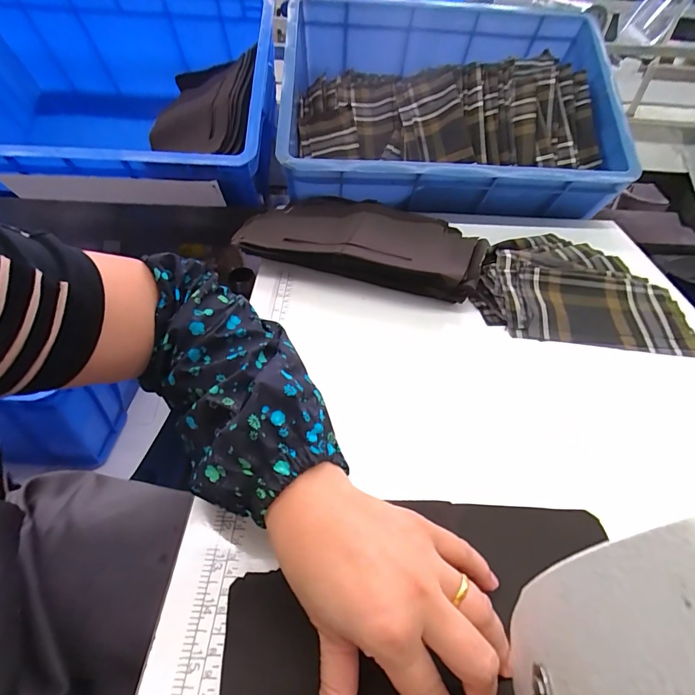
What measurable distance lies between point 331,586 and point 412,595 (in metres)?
0.04

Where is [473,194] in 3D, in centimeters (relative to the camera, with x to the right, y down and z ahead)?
(19.2, -23.3, 58.4)

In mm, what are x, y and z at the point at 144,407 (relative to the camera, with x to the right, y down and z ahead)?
(-382, 113, 721)

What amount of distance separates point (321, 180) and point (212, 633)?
525 mm

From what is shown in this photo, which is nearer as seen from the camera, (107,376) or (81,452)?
(107,376)

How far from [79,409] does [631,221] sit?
2042mm

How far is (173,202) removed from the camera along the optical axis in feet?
1.93

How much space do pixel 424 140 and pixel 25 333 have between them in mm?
572

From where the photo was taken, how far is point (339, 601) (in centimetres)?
19.3

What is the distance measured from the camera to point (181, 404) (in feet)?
1.00

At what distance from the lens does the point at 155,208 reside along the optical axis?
0.60 metres

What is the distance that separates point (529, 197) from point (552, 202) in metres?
0.04

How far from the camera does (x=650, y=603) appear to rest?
7.9 centimetres

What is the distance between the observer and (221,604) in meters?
0.24

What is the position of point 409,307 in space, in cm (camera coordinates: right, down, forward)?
(7.4, -4.7, 45.3)

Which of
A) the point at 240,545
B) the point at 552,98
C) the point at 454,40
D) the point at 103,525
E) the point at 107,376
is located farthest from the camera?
the point at 454,40

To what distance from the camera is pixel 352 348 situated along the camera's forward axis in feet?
1.59

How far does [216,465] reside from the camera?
0.23 meters

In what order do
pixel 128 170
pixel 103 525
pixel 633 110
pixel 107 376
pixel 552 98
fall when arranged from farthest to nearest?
pixel 633 110, pixel 552 98, pixel 128 170, pixel 103 525, pixel 107 376

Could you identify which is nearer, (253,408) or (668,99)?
(253,408)

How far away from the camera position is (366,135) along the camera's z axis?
62.0cm

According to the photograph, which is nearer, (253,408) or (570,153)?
(253,408)

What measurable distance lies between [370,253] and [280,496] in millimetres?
301
